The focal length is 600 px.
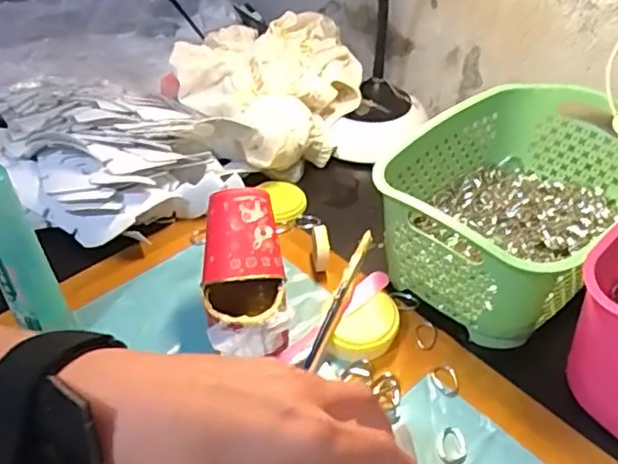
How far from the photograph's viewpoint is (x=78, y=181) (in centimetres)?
59.9

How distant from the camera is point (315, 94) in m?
0.709

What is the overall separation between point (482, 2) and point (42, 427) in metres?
0.629

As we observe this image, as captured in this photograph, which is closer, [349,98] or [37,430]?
[37,430]

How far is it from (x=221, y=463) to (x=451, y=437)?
0.278m

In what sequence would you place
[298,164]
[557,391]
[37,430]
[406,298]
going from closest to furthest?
1. [37,430]
2. [557,391]
3. [406,298]
4. [298,164]

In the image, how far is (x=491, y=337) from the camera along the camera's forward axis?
0.517m

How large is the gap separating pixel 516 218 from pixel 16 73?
52.8 centimetres

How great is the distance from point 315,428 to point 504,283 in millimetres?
264

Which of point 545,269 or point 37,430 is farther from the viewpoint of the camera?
point 545,269

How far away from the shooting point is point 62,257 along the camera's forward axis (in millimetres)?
616

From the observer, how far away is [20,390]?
24.2cm

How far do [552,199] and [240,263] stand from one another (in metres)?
0.348

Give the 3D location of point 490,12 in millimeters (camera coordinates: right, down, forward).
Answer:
(207, -249, 678)

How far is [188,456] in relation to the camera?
0.235 m

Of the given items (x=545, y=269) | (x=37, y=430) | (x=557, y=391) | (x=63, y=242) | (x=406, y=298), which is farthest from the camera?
(x=63, y=242)

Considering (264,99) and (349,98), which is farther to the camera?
(349,98)

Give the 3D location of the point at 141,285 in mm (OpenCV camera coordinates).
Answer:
(-161, 52, 586)

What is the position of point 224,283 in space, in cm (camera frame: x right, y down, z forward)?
(-6.6, 4.1, 47.8)

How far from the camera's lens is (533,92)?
640 mm

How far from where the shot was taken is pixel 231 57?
0.690 meters

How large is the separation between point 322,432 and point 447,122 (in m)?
0.414

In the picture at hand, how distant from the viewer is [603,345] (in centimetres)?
42.0
